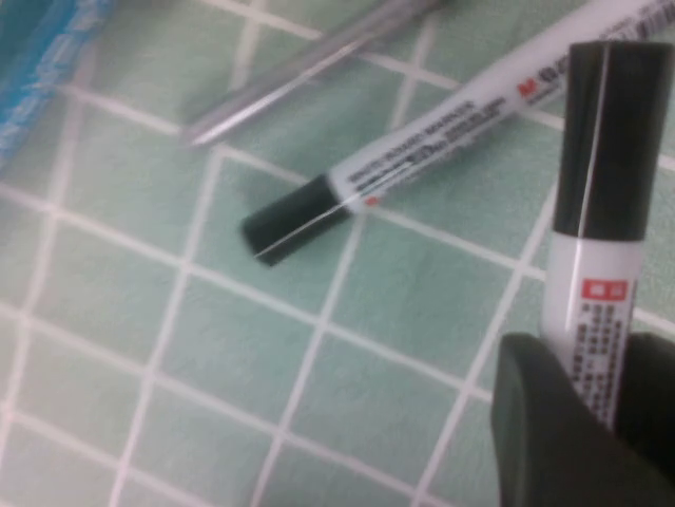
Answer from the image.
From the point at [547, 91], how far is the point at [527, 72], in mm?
8 millimeters.
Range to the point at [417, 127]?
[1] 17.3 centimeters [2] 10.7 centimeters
1
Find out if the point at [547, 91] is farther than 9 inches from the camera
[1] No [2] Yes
1
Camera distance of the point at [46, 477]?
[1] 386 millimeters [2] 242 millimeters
2
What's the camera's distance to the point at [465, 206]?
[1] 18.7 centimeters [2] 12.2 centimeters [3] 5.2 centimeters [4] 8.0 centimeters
1
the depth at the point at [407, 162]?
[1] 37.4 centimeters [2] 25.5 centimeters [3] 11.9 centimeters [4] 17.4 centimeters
4
